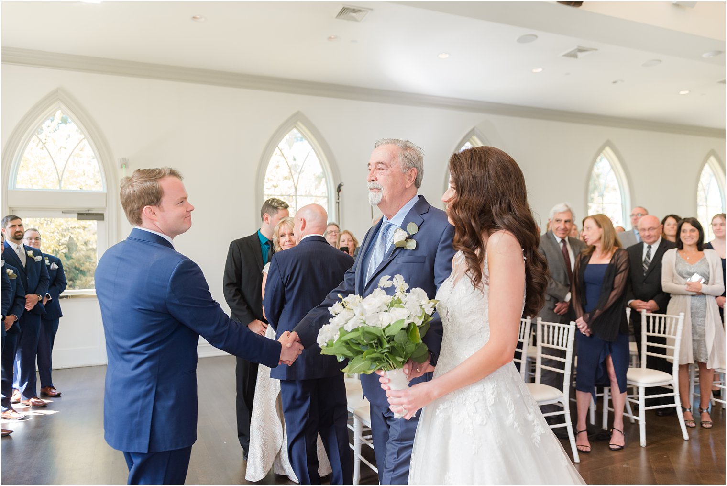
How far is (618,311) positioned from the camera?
13.8 feet

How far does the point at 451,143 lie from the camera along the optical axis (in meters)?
10.0

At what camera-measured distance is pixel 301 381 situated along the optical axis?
3115mm

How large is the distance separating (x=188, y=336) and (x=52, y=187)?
6.72 meters

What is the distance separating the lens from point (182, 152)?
8.02 m

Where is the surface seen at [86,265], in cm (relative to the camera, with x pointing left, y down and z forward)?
(399, 32, 778)

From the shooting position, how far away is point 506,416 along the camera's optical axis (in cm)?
171

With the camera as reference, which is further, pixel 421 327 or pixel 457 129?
pixel 457 129

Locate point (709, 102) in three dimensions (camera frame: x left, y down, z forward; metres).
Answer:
(-6.82, -2.76, 10.62)

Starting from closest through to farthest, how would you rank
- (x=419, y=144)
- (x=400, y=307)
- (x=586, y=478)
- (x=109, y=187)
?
1. (x=400, y=307)
2. (x=586, y=478)
3. (x=109, y=187)
4. (x=419, y=144)

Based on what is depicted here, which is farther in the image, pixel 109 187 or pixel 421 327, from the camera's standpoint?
pixel 109 187

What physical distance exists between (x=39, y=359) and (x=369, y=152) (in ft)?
19.2

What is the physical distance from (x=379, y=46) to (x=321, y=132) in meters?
2.14

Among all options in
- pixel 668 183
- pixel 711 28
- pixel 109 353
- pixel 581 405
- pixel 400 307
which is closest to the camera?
pixel 400 307

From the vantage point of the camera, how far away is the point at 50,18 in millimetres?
6246

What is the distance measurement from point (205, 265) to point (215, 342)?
628 centimetres

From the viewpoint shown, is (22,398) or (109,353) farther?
(22,398)

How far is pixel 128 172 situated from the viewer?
7676 millimetres

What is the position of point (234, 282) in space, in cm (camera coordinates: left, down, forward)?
(96, 30, 402)

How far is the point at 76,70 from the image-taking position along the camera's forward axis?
24.7 ft

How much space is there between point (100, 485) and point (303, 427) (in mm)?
1427

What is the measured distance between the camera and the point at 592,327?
14.0ft

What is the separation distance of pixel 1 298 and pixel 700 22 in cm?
796
